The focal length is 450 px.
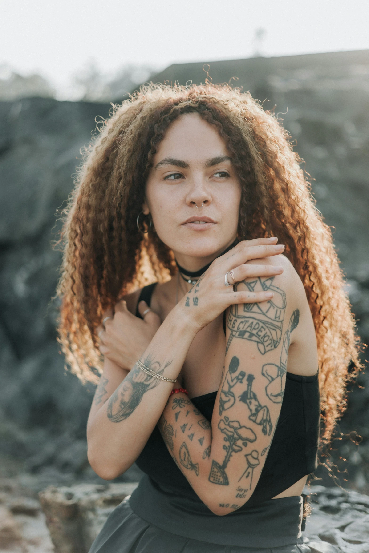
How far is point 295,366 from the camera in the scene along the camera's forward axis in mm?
1565

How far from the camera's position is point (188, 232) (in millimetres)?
1755

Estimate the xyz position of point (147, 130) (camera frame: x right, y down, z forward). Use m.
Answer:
(-0.16, -0.62, 1.91)

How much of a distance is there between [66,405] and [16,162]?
5079 millimetres

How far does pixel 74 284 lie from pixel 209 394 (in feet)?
3.68

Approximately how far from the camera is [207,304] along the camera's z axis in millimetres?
1505

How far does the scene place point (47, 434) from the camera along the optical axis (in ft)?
19.0

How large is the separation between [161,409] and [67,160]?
6937 mm

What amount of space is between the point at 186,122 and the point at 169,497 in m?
1.50

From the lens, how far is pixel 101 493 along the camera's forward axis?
2850mm

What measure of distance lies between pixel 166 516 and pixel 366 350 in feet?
9.44

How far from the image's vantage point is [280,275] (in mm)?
1451

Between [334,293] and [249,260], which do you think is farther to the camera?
[334,293]

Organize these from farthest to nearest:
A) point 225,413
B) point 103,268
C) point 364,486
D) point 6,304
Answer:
point 6,304 → point 364,486 → point 103,268 → point 225,413

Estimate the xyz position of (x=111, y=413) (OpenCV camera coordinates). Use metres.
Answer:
(-0.26, 0.49, 1.61)

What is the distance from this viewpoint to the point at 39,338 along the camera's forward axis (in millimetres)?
6820

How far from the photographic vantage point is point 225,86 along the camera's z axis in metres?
2.19

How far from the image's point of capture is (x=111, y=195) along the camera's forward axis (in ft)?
7.14

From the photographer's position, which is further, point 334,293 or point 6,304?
point 6,304

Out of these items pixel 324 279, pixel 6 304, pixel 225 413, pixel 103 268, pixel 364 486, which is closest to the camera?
pixel 225 413

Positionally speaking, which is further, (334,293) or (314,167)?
(314,167)

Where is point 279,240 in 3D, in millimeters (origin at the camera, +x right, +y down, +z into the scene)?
(418, -158, 1994)

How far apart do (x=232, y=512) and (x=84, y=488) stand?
1609mm
